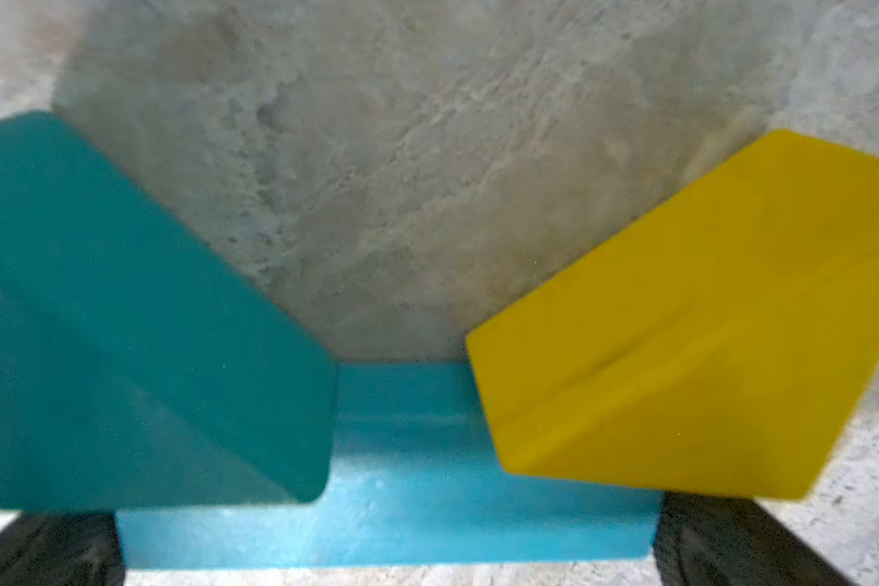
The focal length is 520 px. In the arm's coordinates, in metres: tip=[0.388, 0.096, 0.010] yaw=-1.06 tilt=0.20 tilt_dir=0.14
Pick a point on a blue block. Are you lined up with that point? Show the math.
Blue block: at (419, 501)
Spot straight below the gripper: (385, 512)
Gap right in the image: about 0.005 m
Gap up in the image: about 0.011 m
Image right, in the arm's axes = (cos(yaw), sin(yaw)) = (cos(-1.06), sin(-1.06)) = (0.489, -0.872)
Image up, in the arm's axes = (-sin(yaw), cos(yaw)) = (0.872, 0.489)
Move = gap right * image right + gap up * image up = 0.005 * (0.489, -0.872) + 0.011 * (0.872, 0.489) = (0.012, 0.001) m
New position = tip + move = (0.388, 0.096) + (0.012, 0.001) = (0.400, 0.097) m
Length of the move = sqrt(0.012^2 + 0.001^2) = 0.012 m
Lined up (within 0.02 m)? 0.012 < 0.02, so yes
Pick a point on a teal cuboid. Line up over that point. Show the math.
Teal cuboid: at (137, 386)
Spot straight below the gripper: (385, 512)
Gap right in the image: about -0.030 m
Gap up in the image: about 0.040 m
Image right, in the arm's axes = (cos(yaw), sin(yaw)) = (cos(-1.06), sin(-1.06)) = (0.489, -0.872)
Image up, in the arm's axes = (-sin(yaw), cos(yaw)) = (0.872, 0.489)
Move = gap right * image right + gap up * image up = -0.030 * (0.489, -0.872) + 0.040 * (0.872, 0.489) = (0.020, 0.046) m
New position = tip + move = (0.388, 0.096) + (0.020, 0.046) = (0.408, 0.142) m
Length of the move = sqrt(0.020^2 + 0.046^2) = 0.050 m
Lined up before the move (within 0.02 m)? 0.050 >= 0.02, so no
